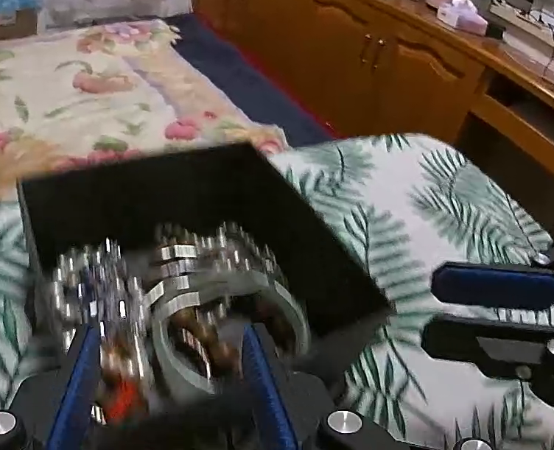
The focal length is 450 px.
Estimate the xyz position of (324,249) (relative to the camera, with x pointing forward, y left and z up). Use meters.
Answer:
(0.214, -0.023, -0.011)

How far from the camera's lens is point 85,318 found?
0.180 metres

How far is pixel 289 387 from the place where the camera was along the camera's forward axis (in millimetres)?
94

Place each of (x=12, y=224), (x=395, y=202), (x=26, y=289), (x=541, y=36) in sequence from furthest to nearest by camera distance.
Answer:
(x=541, y=36), (x=395, y=202), (x=12, y=224), (x=26, y=289)

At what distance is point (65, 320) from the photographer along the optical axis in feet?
0.587

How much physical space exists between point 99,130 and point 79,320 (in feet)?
2.352

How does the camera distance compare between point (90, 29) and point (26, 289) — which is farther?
point (90, 29)

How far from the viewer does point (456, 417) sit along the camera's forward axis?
217 millimetres

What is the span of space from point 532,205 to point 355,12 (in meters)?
0.898

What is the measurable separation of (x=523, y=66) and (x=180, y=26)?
108.4cm

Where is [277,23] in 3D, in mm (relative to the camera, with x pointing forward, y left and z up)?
(1716, -31, 811)

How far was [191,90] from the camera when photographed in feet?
3.390

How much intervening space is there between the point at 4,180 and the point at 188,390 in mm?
624

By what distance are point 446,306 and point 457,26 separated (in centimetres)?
128.1

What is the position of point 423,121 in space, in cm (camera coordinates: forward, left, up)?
(137.0, -47.6, 32.1)

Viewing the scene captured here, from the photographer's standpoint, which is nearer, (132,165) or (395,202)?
(132,165)

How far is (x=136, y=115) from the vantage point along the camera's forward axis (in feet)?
2.898

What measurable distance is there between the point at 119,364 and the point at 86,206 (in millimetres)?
90

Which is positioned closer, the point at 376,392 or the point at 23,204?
the point at 23,204

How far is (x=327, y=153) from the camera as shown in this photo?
370 millimetres

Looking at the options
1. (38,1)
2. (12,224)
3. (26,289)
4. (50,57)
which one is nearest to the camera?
(26,289)

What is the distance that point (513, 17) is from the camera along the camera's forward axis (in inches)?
54.19

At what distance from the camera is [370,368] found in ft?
0.746
